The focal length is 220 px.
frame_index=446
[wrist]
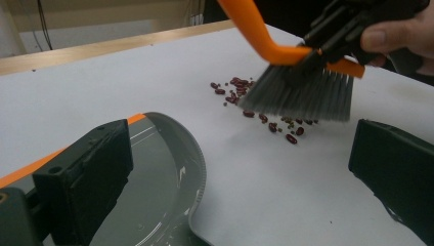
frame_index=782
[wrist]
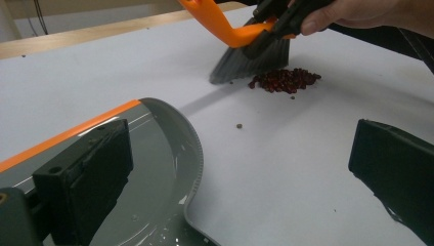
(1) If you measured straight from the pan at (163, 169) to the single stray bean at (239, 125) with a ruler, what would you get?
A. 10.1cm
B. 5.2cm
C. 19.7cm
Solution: A. 10.1cm
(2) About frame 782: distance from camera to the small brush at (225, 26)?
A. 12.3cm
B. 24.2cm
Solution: B. 24.2cm
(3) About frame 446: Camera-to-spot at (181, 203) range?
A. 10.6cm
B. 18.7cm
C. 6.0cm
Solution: B. 18.7cm
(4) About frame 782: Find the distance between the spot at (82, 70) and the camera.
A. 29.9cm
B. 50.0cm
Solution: A. 29.9cm
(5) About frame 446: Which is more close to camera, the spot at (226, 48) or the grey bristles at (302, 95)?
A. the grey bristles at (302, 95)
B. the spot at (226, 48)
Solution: A. the grey bristles at (302, 95)
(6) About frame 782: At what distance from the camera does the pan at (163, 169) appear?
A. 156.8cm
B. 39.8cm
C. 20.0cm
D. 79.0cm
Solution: C. 20.0cm
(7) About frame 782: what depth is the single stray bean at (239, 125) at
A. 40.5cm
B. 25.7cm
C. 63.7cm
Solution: B. 25.7cm
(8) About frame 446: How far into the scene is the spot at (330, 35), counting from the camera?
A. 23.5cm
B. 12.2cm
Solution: A. 23.5cm
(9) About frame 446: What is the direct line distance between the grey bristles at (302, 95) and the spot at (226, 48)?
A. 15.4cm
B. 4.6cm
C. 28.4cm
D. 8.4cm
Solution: C. 28.4cm
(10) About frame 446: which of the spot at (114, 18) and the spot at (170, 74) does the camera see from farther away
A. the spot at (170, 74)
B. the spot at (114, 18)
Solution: B. the spot at (114, 18)
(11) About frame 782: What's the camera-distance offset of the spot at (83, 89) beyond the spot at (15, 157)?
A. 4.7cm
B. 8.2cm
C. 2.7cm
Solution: B. 8.2cm
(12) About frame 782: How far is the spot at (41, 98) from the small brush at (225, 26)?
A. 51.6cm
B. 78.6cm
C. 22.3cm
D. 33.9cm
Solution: C. 22.3cm
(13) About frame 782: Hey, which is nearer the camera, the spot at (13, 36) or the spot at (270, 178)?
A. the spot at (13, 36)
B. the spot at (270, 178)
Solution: B. the spot at (270, 178)
